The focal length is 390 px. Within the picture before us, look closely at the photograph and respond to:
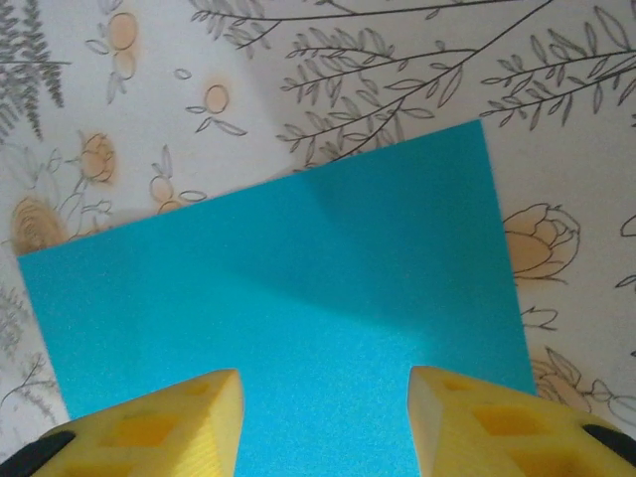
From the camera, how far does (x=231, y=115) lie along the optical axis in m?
0.11

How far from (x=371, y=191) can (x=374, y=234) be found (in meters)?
0.01

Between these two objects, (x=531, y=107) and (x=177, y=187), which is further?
(x=177, y=187)

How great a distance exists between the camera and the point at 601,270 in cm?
8.1

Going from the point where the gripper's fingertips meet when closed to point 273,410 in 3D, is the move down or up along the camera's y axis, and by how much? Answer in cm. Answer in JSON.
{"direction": "down", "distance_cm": 2.1}

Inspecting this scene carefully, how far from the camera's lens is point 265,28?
10.2 cm

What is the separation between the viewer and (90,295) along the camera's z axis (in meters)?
0.16

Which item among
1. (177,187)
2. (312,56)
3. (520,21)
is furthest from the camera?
(177,187)

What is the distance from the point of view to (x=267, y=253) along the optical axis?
116mm

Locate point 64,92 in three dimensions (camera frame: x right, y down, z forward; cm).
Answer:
(-9.4, -5.3, 14.1)

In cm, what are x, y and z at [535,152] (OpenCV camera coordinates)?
(4.5, -1.8, 8.2)

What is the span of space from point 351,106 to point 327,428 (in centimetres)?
9.4

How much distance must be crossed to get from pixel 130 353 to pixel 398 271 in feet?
0.38

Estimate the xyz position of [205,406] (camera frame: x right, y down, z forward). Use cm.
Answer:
(-2.1, 3.1, 7.1)

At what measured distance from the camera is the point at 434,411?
0.07m

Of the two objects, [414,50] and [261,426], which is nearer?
[414,50]

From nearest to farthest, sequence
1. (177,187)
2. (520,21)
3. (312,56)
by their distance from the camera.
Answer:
(520,21)
(312,56)
(177,187)

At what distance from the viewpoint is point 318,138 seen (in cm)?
10.2

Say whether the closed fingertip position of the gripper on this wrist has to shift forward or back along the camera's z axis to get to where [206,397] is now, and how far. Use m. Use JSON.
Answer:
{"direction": "back", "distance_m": 0.019}

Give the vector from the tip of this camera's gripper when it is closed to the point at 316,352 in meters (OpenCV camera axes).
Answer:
(-0.002, -0.002, 0.022)

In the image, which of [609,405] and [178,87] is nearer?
[609,405]

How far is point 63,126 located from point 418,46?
0.13 meters

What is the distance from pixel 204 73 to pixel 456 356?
105mm

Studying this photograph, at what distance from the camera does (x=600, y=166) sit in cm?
7.7

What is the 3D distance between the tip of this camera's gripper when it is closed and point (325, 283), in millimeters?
28

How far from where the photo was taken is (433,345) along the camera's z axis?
99 millimetres
